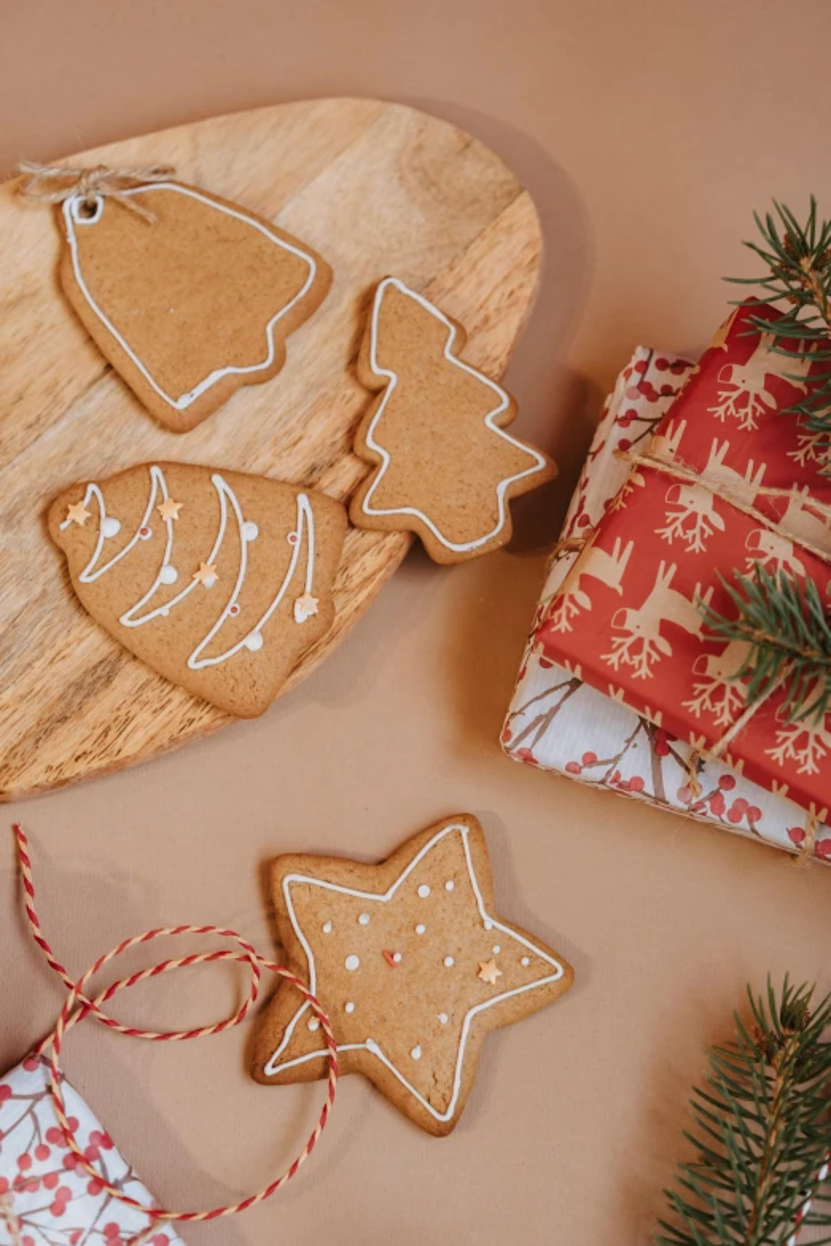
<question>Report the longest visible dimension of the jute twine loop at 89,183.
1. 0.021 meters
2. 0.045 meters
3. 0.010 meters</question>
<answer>2</answer>
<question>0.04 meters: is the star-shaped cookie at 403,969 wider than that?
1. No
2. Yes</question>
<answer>2</answer>
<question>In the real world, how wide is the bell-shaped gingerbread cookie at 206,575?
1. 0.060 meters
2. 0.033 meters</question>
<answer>1</answer>
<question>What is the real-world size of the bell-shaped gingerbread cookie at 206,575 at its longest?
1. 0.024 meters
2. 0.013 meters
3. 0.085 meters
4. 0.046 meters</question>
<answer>3</answer>
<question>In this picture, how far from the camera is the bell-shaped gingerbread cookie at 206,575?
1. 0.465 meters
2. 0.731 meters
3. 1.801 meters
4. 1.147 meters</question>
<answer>1</answer>
